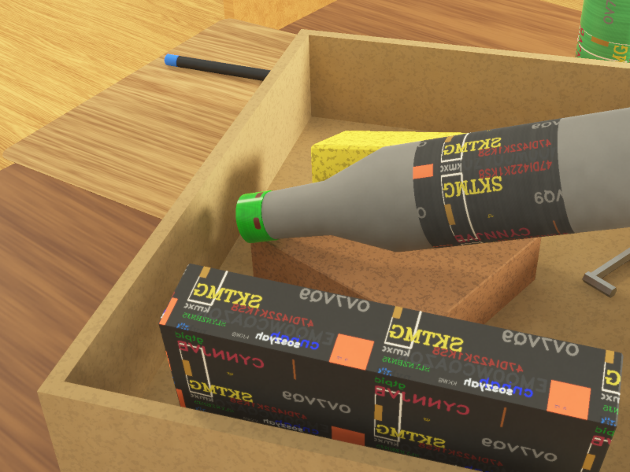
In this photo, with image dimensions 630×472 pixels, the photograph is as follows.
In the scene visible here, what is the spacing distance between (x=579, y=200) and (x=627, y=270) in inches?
6.29

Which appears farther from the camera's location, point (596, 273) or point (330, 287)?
point (596, 273)

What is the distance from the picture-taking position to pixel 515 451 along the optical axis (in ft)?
1.252

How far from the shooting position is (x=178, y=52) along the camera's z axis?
86.9 cm

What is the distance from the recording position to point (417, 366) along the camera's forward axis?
370mm

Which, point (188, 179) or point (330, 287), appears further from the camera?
point (188, 179)

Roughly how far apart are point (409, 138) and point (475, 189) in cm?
12.6

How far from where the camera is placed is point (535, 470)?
387mm

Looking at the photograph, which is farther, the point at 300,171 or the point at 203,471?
the point at 300,171

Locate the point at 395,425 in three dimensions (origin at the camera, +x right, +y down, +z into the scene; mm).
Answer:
(34, 81, 394)

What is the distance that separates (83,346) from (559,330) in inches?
10.86

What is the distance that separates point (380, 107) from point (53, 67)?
1822mm

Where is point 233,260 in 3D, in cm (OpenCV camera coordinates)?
(-5.4, 1.6, 61.0)

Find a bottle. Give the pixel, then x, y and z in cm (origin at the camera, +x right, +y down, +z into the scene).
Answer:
(463, 189), at (7.6, -2.4, 47.3)

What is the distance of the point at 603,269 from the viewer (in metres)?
0.583

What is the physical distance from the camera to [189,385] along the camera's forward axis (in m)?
0.420

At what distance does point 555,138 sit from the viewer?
0.459 meters

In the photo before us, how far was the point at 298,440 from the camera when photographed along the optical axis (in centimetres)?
39.4
